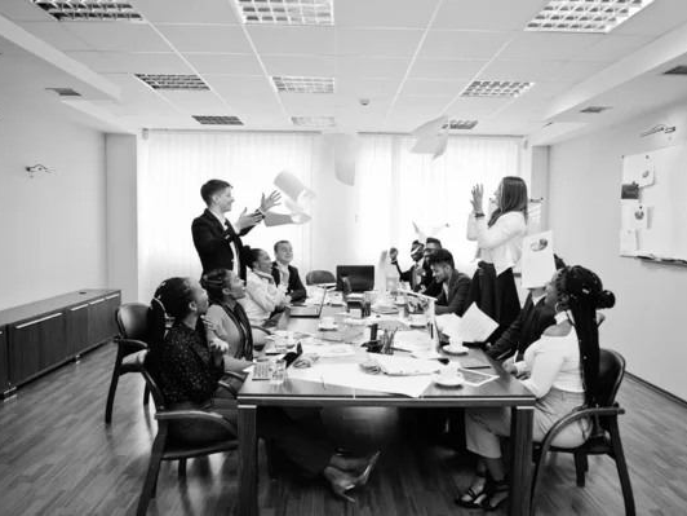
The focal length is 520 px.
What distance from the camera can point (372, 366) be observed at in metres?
2.46

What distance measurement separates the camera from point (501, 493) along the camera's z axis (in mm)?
2627

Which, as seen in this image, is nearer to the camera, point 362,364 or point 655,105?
point 362,364

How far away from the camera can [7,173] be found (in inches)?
202

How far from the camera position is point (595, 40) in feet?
12.5

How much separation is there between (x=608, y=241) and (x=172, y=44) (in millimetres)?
4792

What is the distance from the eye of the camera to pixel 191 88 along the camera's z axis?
210 inches

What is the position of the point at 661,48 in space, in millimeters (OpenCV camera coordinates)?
(2252, -1480, 3671)

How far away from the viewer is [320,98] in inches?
222

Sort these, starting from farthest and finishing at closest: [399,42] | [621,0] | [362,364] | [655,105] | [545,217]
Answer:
[545,217] > [655,105] > [399,42] > [621,0] > [362,364]

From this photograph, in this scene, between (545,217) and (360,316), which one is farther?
(545,217)

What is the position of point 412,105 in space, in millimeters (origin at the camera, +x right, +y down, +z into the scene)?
(769, -1693, 5803)

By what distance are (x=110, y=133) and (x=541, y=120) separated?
5.71 meters

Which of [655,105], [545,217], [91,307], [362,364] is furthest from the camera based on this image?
[545,217]

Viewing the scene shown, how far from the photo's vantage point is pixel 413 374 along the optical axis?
7.86 ft

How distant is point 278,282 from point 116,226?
3429 millimetres

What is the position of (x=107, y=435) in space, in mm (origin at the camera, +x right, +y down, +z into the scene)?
(-1620, 1217, 3618)

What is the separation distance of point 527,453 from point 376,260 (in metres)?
5.55

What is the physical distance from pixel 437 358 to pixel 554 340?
22.9 inches

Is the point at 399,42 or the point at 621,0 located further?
the point at 399,42

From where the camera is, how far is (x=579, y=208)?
649 cm

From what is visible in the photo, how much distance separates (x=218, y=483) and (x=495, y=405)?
1.66 metres

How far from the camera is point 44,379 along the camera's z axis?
4902mm
